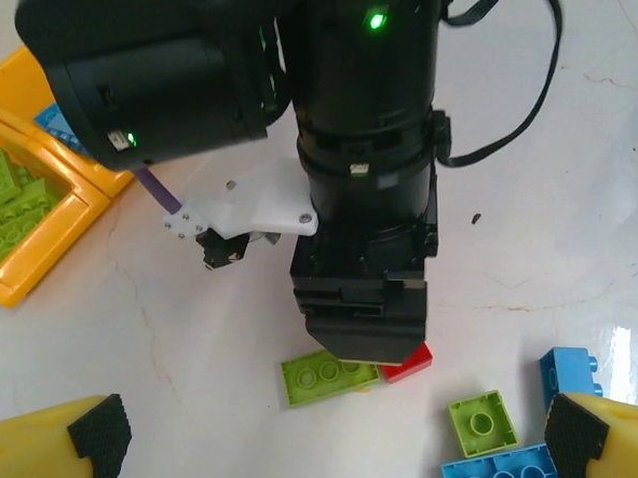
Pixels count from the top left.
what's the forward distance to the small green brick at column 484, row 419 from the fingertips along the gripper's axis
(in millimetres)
Only counting the approach direction, the small green brick at column 484, row 419 is forward of the fingertip plane by 118 millimetres.
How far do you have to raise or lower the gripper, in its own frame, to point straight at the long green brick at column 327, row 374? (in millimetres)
In the tool frame, the vertical correction needed to align with the long green brick at column 327, row 374 is 126 millimetres down.
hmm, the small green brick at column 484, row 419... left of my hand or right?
To reach the small green brick at column 484, row 419, the hand has to go right.
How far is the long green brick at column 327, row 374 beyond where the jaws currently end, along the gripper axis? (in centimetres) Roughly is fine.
Along the gripper's pointing direction, the long green brick at column 327, row 374 lies ahead of the fingertips by 16 centimetres.
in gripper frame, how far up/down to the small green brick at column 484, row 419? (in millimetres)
In the tool frame, the vertical correction needed to align with the small green brick at column 484, row 419 is 125 millimetres down.
